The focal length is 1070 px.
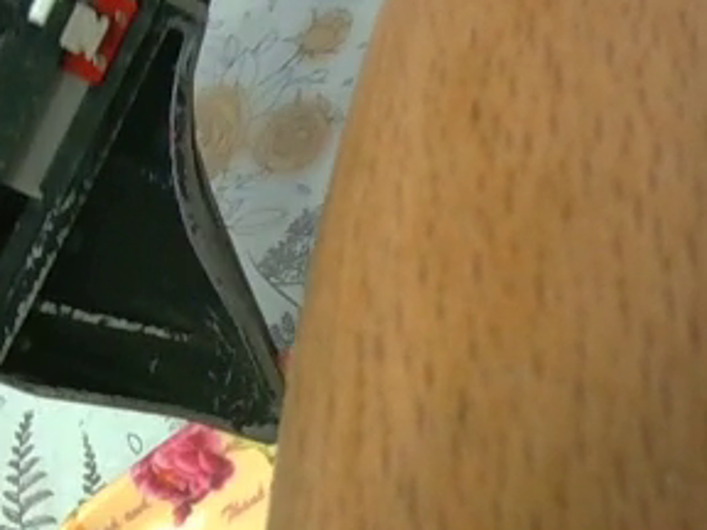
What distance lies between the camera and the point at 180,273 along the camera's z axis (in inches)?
10.69

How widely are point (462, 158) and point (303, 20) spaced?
33.3 centimetres

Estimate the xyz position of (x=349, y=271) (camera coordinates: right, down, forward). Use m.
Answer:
(0.000, 0.000, 0.064)

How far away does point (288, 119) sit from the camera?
0.37 meters

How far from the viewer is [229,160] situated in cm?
37.6

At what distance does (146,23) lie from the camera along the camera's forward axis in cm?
23.2

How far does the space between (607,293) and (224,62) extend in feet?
1.16

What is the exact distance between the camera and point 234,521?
30.8 cm

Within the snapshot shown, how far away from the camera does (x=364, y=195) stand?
0.07 meters

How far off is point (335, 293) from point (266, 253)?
0.935ft

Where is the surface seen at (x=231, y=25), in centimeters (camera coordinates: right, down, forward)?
(-4.1, -8.4, 40.4)

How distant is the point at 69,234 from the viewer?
0.26 metres

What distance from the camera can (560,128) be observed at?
60 millimetres

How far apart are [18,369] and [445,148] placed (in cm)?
22.4

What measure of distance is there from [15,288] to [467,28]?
0.20 metres

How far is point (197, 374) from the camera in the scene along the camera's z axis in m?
0.29

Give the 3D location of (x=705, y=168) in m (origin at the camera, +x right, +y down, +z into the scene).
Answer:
(0.020, -0.006, 0.059)
